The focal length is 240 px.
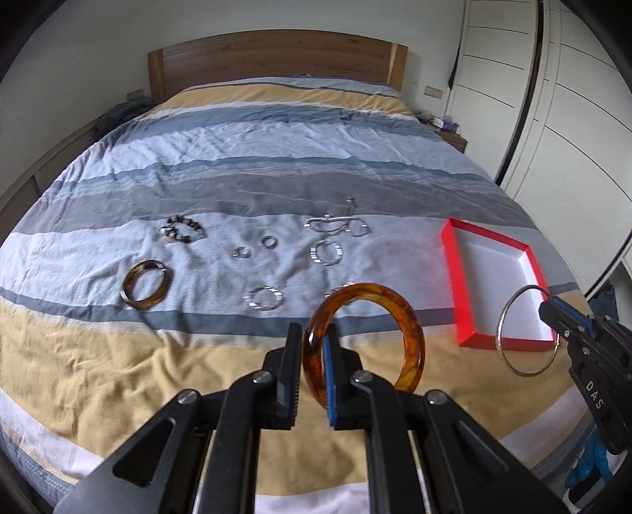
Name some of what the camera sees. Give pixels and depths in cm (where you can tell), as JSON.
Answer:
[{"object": "amber bangle", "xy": [365, 339]}, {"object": "bed", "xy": [118, 375], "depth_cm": 18.2}]

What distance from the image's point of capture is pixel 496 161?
1138 mm

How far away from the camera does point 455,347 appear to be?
0.805ft

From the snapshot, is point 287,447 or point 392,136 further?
point 392,136

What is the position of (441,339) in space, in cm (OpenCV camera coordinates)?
(15.4, 8.7, 25.2)

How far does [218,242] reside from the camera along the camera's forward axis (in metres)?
0.33

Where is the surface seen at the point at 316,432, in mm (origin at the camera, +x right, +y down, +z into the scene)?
(3, 148, 180)

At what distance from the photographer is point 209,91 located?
39.68 inches

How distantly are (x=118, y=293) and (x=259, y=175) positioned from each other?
348 millimetres

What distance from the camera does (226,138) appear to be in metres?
0.63

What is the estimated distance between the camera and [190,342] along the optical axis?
0.23 metres

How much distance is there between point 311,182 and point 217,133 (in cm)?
46.0

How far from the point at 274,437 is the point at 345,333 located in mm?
132

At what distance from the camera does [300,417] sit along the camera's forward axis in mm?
188

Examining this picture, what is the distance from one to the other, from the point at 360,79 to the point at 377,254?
1636mm

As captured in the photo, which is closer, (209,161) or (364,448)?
(364,448)

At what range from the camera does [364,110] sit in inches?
41.43

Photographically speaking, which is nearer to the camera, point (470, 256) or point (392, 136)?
point (470, 256)
